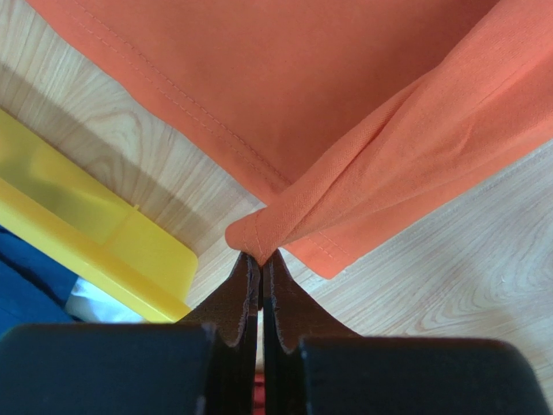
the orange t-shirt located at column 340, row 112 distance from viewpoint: 7 in
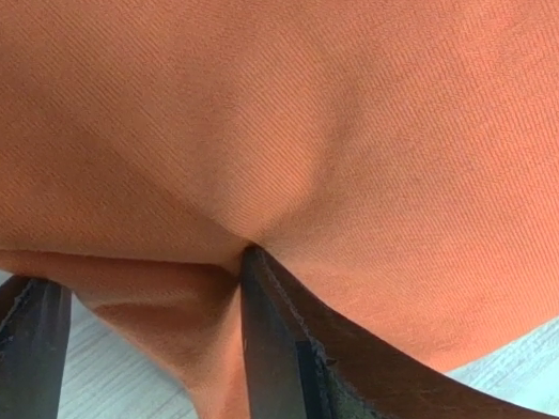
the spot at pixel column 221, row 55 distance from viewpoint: 5 in
